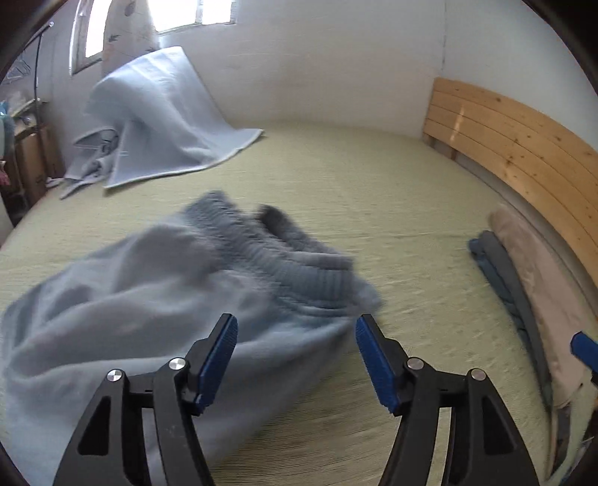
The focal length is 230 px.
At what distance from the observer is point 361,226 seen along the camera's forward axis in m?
0.391

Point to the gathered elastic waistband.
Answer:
[274,265]

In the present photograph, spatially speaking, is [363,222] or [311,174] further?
[311,174]

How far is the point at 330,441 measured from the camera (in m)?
0.162

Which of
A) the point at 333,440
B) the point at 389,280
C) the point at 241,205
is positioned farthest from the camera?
the point at 241,205

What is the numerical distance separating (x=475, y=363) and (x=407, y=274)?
0.169m

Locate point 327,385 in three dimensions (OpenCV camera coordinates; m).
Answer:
(0.032, 0.128, 0.204)

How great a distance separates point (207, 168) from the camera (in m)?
0.547

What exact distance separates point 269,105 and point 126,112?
66.6cm

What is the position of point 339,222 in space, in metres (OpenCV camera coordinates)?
(0.076, -0.059, 0.394)

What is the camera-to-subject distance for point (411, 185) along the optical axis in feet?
1.761

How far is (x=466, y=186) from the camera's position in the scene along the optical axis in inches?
23.96

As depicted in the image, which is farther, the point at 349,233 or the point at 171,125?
the point at 171,125

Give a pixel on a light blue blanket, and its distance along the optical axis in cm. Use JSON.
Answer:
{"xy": [161, 112], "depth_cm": 50.9}

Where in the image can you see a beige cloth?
(538, 284)

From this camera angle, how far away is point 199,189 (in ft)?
1.524

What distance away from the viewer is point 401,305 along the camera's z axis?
10.86 inches

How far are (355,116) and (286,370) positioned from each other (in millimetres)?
1264

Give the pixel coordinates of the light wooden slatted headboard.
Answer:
(516, 127)

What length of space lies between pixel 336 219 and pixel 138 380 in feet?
1.245

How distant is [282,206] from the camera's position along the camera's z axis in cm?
42.2
